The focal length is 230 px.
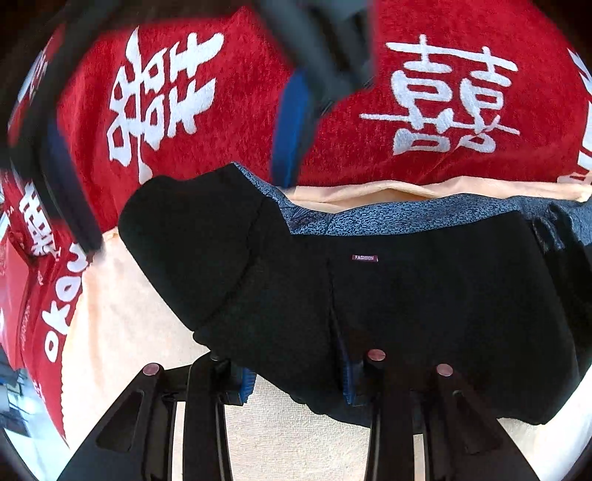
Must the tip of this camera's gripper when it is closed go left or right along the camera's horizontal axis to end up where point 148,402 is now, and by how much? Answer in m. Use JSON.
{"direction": "left", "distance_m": 0.048}

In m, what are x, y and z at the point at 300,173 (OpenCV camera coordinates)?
(0.004, -0.087, 0.237)

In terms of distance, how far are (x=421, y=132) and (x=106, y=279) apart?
43.6 centimetres

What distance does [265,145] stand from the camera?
207 mm

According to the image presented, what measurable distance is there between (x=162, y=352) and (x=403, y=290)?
0.715 ft

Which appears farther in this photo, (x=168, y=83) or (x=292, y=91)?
(x=168, y=83)

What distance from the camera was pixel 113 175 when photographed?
233 mm

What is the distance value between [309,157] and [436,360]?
0.695ft

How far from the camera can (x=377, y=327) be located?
0.14 m

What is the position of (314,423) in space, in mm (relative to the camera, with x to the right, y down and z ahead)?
(13, 122, 130)

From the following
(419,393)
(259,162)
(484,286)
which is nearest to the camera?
(419,393)

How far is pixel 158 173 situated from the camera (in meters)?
0.23

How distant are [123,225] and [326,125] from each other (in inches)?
7.42

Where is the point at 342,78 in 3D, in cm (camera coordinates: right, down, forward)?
(2.1, -7.8, 7.8)

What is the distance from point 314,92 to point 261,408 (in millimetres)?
198

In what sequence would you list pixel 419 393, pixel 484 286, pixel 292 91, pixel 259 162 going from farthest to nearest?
pixel 259 162, pixel 484 286, pixel 292 91, pixel 419 393

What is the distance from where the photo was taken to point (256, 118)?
18.8cm

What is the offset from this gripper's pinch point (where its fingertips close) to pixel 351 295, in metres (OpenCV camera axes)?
(0.039, -0.005, 0.027)

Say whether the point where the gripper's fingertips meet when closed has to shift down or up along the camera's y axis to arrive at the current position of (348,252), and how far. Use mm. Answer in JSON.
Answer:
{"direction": "up", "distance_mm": 35}

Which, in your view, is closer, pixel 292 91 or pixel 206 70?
pixel 292 91

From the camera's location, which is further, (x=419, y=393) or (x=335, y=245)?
(x=335, y=245)

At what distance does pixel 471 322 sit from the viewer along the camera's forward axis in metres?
0.12

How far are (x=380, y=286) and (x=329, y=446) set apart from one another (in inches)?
5.00

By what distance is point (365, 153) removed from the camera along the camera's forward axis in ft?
0.67

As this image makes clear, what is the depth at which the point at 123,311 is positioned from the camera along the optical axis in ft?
0.69

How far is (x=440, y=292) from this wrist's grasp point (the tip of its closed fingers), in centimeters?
11.1

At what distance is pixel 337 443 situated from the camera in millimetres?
118
